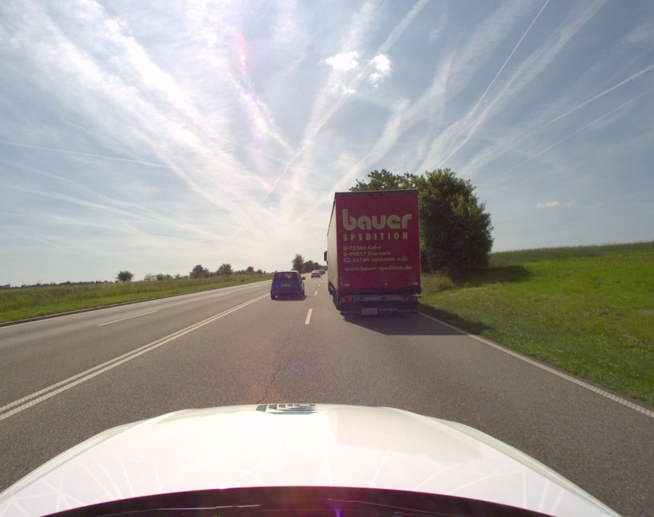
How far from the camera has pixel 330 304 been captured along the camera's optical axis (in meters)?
16.3

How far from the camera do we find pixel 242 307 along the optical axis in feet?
49.8

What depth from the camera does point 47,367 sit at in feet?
18.5

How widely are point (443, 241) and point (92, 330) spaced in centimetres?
1853

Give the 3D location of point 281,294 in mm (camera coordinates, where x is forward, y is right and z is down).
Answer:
(18150, -2403, 1818)

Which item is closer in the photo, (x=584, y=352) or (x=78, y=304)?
(x=584, y=352)

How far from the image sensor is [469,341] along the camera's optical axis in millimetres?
7710

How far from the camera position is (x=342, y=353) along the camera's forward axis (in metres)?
6.82

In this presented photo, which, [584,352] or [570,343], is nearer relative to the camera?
[584,352]

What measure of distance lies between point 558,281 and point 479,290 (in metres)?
3.02

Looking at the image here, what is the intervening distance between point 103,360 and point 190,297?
16.8m

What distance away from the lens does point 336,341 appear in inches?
311

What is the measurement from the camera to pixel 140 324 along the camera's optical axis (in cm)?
1036

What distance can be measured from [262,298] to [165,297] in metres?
7.13

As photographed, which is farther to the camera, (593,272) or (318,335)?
(593,272)

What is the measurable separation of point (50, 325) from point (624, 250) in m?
45.8

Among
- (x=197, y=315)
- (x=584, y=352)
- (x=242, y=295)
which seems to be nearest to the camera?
(x=584, y=352)

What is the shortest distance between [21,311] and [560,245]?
47.5 meters

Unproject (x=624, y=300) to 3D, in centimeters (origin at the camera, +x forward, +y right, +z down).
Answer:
(1149, 828, 121)

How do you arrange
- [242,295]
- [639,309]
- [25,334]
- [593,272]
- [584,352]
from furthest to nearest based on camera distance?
[242,295], [593,272], [639,309], [25,334], [584,352]

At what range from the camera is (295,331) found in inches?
364

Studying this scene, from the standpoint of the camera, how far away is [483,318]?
1036 cm

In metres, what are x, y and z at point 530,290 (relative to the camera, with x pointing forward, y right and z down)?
(15.11, 7.65, 1.23)
